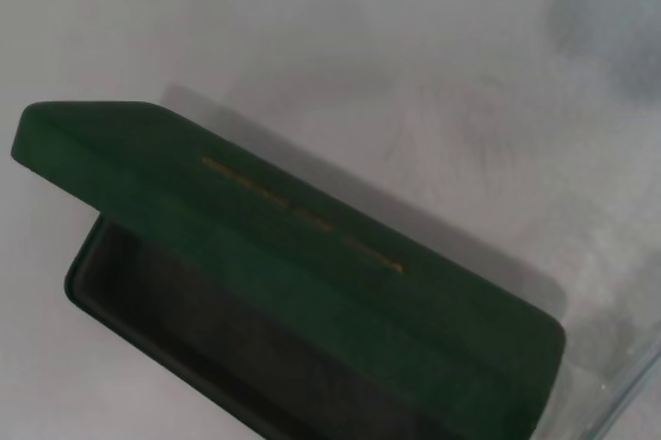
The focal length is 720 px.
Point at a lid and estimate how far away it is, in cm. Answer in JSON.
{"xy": [468, 353], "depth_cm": 16.9}
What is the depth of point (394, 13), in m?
0.26
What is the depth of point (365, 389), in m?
0.24
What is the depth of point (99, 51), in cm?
29.8
